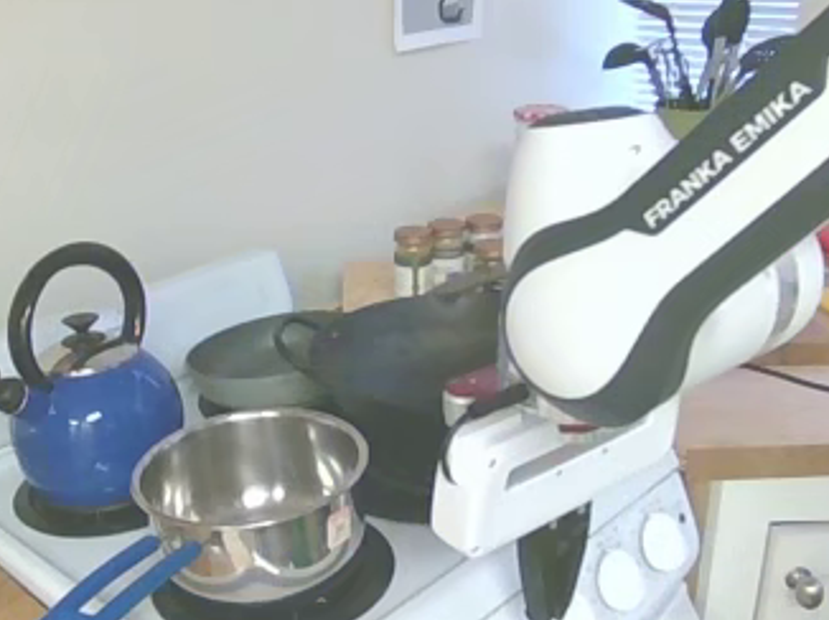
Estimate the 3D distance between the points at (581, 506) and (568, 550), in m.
0.031
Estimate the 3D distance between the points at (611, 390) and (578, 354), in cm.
2.2
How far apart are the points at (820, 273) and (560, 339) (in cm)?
15.3
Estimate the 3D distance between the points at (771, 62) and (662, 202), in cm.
6.6
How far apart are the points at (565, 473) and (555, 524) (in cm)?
4.2
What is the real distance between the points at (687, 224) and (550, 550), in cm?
30.7
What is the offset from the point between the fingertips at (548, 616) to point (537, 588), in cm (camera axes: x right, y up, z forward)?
-1.2, 2.4, -1.8
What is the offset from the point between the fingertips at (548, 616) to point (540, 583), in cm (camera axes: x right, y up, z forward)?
-1.1, 2.9, -2.3
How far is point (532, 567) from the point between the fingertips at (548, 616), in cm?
4.8
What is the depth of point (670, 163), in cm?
41.1
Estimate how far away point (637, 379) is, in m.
0.441
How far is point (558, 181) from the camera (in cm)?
54.6
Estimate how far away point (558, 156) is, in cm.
54.3
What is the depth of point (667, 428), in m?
0.677
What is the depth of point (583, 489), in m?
0.641
